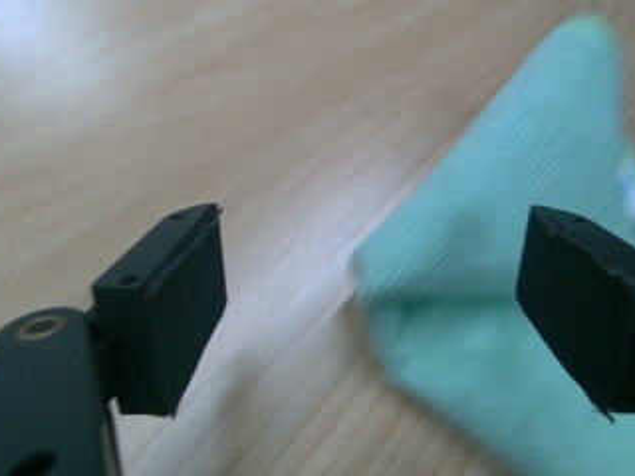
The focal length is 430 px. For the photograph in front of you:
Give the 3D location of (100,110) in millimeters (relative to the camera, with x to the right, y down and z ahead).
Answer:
(-90, -53, 184)

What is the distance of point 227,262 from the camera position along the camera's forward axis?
15.4 cm

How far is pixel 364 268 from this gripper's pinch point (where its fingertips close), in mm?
40

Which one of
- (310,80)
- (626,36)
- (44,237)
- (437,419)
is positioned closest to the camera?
(437,419)

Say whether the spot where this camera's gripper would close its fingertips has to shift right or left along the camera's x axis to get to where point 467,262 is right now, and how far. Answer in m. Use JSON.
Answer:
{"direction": "right", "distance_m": 0.034}

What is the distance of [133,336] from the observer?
0.074 m

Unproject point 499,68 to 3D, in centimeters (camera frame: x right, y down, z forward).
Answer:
(9.6, -9.0, 22.0)

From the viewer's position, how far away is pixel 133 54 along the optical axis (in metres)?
0.201

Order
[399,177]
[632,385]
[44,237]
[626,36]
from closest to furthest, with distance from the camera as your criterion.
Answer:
[632,385], [44,237], [399,177], [626,36]

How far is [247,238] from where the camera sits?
15.9 centimetres

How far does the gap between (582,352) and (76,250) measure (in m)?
0.153

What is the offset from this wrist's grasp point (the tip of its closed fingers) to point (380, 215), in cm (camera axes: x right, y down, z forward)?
(0.8, -1.1, 5.8)

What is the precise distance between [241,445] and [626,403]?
99 millimetres

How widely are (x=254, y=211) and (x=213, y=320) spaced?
0.232 feet

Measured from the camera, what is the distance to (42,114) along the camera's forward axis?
0.180 meters

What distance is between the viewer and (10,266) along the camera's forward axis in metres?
0.148

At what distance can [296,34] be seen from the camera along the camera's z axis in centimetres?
21.8

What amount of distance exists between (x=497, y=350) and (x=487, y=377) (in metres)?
0.011

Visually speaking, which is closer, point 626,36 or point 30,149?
point 30,149

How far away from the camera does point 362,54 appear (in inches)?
8.49

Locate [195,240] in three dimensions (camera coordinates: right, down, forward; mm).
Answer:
(-25, 1, 92)

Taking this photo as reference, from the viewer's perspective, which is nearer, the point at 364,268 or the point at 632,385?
the point at 632,385

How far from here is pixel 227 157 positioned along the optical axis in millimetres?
177

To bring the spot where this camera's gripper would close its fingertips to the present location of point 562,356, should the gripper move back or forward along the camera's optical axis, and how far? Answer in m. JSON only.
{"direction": "back", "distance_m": 0.023}

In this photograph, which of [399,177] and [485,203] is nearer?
[485,203]

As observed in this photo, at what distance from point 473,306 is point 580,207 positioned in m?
0.055

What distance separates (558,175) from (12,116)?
0.212 metres
